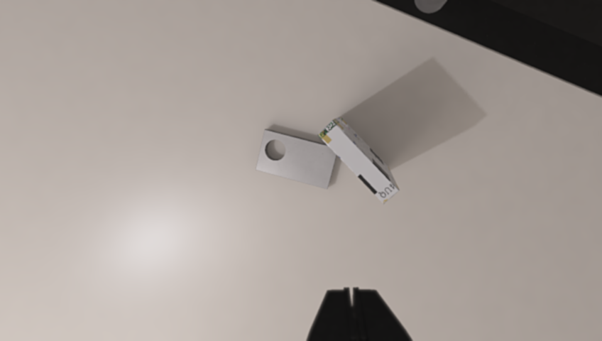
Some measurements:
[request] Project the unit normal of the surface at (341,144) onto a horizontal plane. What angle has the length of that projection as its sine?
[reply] Roughly 0°
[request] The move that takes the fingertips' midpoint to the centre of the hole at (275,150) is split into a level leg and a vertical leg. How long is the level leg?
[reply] Roughly 4 in
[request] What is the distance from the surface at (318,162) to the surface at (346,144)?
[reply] Roughly 5 in
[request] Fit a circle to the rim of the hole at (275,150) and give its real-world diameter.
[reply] Roughly 1 in
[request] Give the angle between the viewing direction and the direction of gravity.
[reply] Roughly 12°
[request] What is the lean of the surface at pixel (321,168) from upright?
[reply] Roughly 90°
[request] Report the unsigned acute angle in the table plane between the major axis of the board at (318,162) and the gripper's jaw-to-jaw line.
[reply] Roughly 15°
